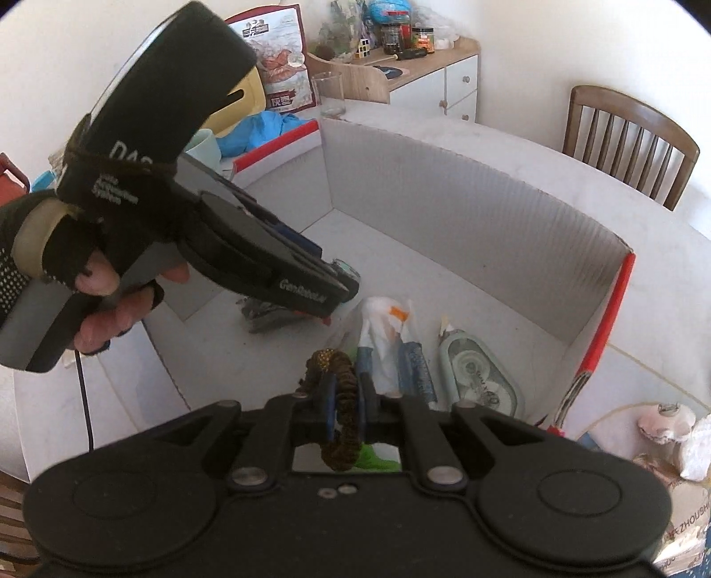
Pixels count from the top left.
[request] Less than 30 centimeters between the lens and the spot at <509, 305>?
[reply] yes
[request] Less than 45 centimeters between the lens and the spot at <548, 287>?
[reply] yes
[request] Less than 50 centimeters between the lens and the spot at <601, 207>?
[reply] yes
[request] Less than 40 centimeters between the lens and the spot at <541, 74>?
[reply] no
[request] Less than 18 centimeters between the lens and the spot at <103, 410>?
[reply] no
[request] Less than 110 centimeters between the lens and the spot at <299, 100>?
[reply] yes
